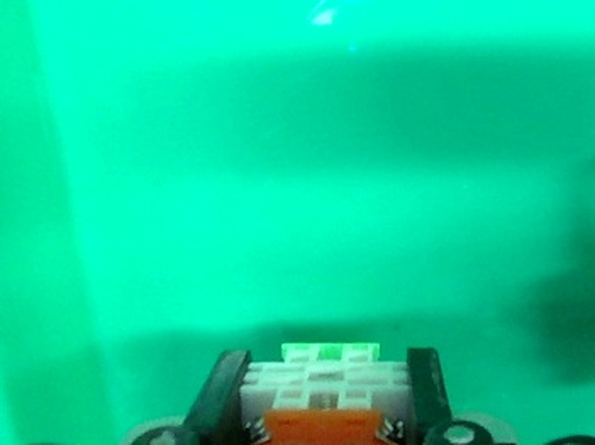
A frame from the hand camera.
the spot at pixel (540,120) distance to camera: 6.1 inches.
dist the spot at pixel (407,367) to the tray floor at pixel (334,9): 3.3 inches.
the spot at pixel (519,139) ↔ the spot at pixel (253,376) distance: 3.3 inches.
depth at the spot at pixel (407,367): 6.0 inches.
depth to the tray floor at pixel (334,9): 5.9 inches.
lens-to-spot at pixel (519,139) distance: 6.2 inches.
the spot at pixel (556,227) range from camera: 6.5 inches.
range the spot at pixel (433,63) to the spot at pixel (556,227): 2.1 inches.
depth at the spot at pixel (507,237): 6.6 inches.
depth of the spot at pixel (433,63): 6.0 inches.
